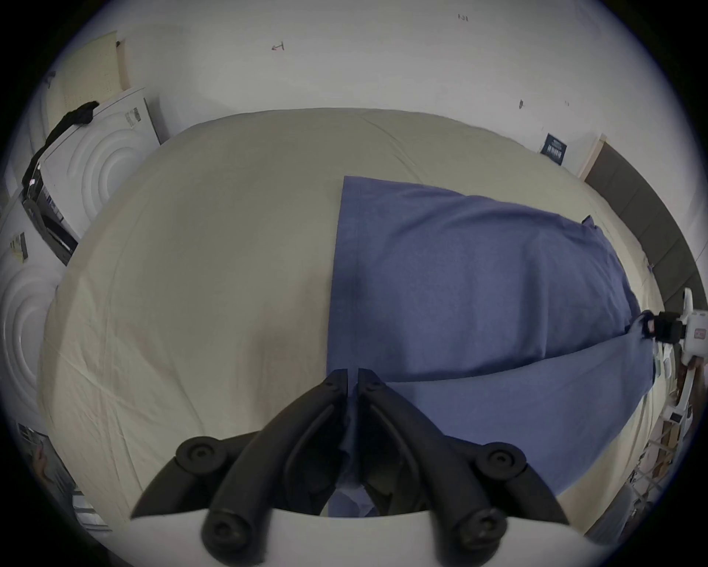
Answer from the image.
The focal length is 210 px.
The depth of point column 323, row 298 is 0.155 m.
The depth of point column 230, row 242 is 0.182 m.
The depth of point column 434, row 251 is 0.182 m.
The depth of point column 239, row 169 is 0.263 m.
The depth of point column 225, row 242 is 0.182 m.
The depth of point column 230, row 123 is 0.474 m.
